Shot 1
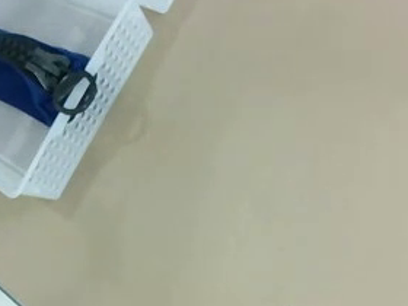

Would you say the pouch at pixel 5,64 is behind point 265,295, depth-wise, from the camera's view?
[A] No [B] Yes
B

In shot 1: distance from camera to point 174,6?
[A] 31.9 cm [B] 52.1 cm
B

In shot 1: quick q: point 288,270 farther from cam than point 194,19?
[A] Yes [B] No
B

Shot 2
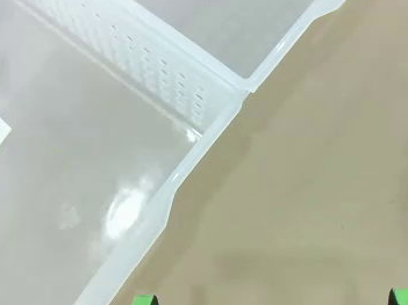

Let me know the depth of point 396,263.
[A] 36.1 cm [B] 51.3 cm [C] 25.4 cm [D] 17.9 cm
C

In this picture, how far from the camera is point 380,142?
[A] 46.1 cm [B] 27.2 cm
B

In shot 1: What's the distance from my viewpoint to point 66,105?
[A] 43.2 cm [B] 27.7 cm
A

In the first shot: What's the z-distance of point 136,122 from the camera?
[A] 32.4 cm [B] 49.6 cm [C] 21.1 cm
B

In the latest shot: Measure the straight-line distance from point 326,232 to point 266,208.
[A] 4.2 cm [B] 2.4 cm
A

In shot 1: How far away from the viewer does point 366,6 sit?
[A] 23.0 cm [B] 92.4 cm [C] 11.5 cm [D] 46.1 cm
D

